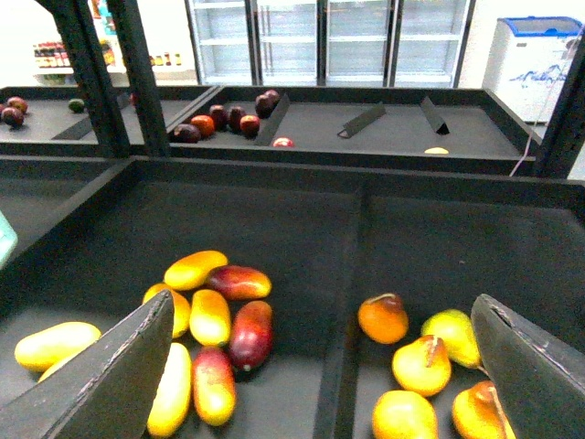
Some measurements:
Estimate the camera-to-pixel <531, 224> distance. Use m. It's roughly 0.838 m from the lens.
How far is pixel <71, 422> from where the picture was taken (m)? Somewhere near 0.061 m.
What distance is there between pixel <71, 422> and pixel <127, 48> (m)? approx 1.047 m
